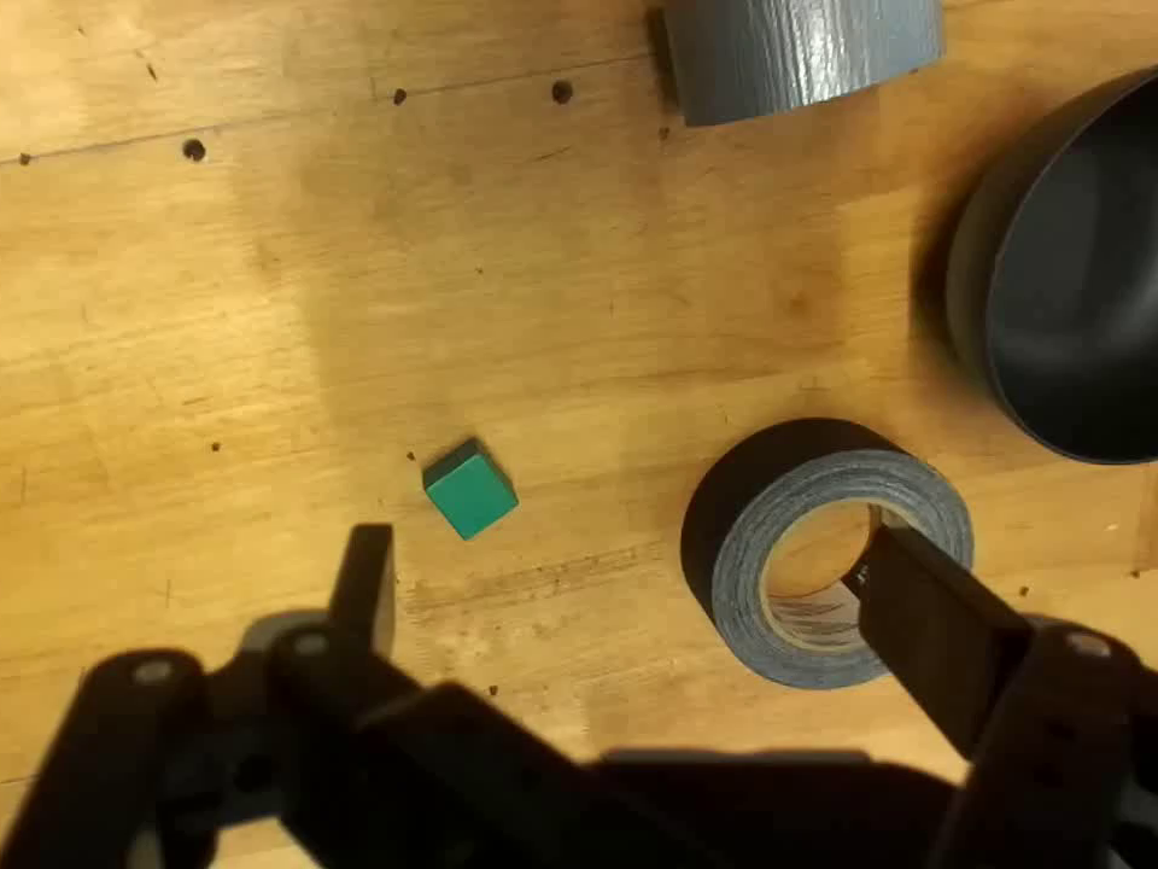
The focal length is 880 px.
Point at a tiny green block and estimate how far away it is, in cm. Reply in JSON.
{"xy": [467, 487], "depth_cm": 41.2}
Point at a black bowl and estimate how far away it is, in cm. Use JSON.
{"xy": [1094, 245], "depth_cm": 42.3}
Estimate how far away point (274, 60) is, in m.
0.37
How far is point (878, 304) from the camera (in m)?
0.43
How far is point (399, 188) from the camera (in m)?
0.39
